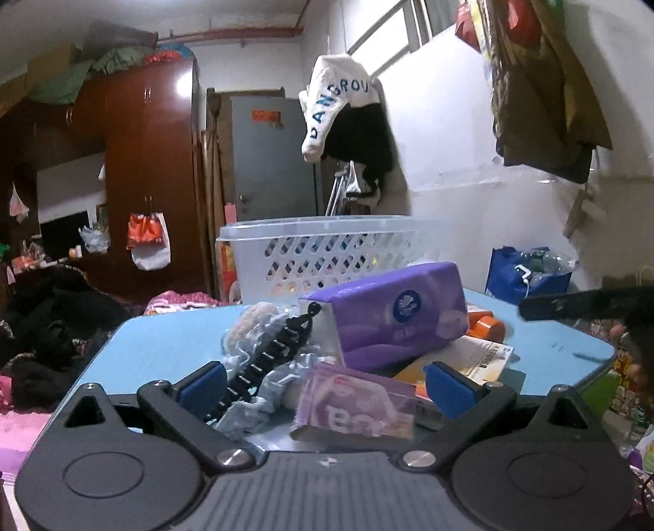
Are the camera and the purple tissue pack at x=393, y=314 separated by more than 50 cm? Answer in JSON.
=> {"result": false}
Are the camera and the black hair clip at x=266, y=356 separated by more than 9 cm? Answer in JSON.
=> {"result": true}
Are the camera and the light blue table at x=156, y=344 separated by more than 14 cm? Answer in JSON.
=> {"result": true}
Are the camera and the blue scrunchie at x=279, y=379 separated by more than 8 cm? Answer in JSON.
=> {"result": true}
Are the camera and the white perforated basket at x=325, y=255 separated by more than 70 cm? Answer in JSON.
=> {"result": false}
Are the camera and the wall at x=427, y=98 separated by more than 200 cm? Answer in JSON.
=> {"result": false}
